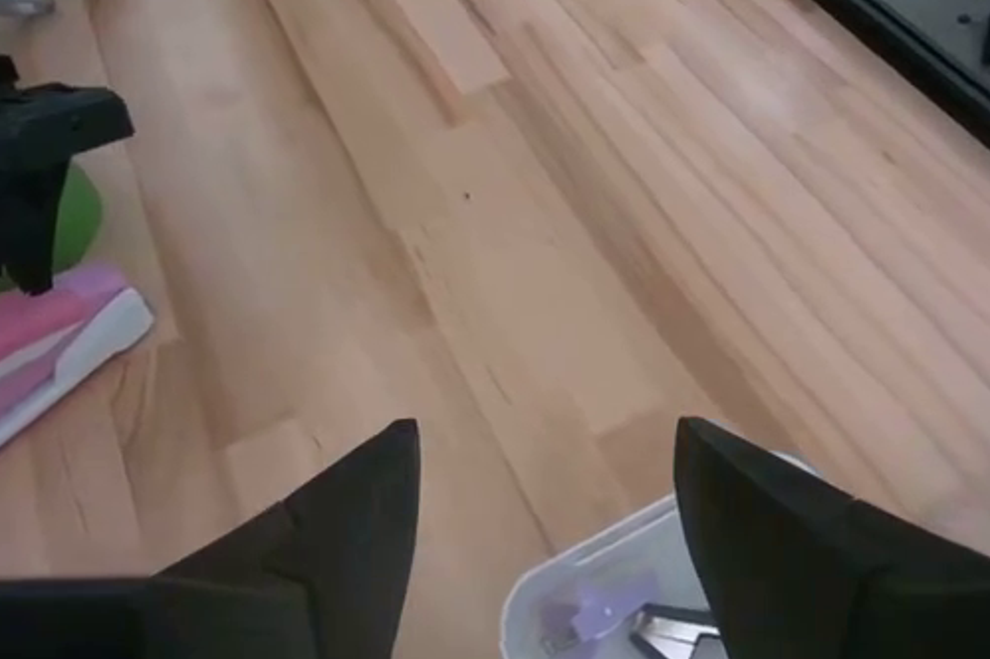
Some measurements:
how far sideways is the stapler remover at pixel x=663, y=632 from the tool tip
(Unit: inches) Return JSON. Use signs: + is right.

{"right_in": 2.6}

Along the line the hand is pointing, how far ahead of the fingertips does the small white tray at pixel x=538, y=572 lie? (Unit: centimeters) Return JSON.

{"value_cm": 9.3}

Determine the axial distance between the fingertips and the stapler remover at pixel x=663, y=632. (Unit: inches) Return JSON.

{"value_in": 4.9}

